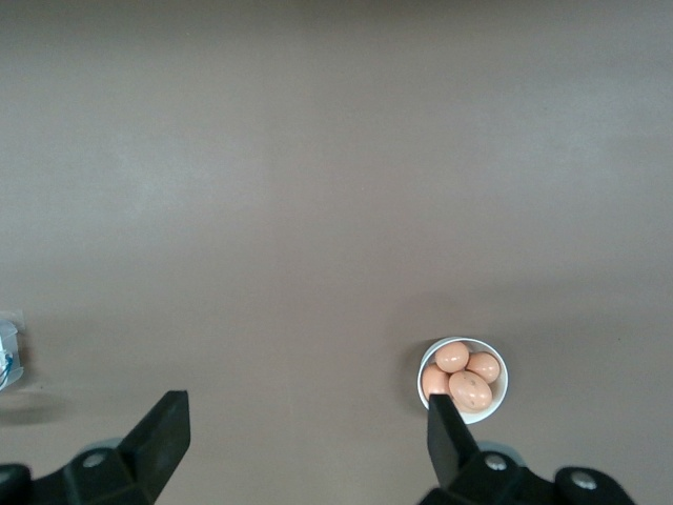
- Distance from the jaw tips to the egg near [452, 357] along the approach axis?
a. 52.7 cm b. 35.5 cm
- b. 35.5 cm
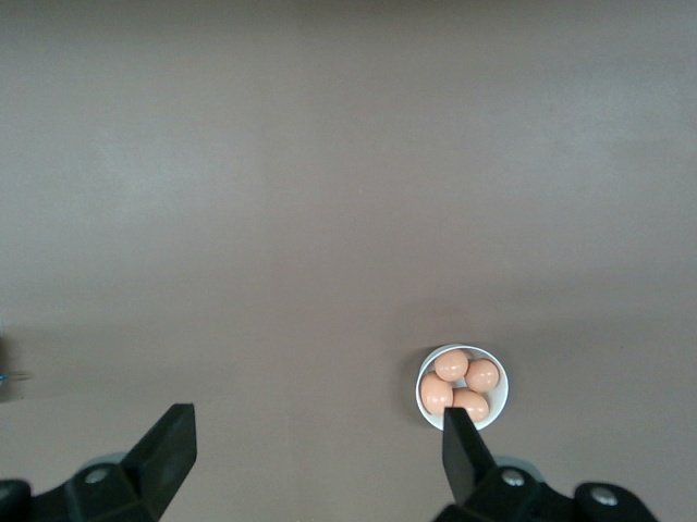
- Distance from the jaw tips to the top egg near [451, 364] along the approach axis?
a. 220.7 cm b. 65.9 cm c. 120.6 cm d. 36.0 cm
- d. 36.0 cm
